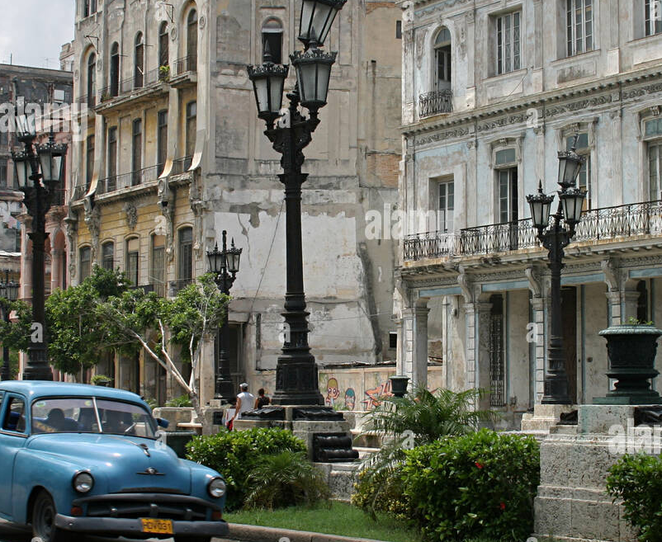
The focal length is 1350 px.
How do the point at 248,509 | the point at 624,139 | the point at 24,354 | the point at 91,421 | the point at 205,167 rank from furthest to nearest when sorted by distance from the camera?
the point at 24,354 > the point at 205,167 > the point at 624,139 > the point at 248,509 > the point at 91,421

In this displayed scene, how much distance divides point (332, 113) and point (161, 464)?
37.3 m

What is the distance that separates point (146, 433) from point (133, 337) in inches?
1320

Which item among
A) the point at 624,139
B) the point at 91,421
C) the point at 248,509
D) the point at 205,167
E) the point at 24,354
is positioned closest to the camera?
the point at 91,421

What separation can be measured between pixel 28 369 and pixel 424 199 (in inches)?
785

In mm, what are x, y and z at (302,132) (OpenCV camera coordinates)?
(-363, -1774, 17355)

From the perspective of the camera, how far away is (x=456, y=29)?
3904cm

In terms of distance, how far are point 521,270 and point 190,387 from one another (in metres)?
14.3

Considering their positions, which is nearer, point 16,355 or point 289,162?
point 289,162

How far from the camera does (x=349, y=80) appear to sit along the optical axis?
49.3 m

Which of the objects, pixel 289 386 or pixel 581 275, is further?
pixel 581 275

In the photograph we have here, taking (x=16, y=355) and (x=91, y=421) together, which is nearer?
(x=91, y=421)

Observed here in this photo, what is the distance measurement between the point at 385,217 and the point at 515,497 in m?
37.0

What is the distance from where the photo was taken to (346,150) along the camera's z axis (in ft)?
161

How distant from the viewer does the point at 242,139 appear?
162 ft

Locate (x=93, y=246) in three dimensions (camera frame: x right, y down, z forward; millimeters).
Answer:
(-9754, -1022, 56406)

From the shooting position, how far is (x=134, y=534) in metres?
12.3

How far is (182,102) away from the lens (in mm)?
50973

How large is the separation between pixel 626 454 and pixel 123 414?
5190 millimetres

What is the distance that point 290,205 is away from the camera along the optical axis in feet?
57.1

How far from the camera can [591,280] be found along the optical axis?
112ft

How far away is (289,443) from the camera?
1679 cm

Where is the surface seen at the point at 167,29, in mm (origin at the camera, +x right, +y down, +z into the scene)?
(-6209, -9232, 52062)
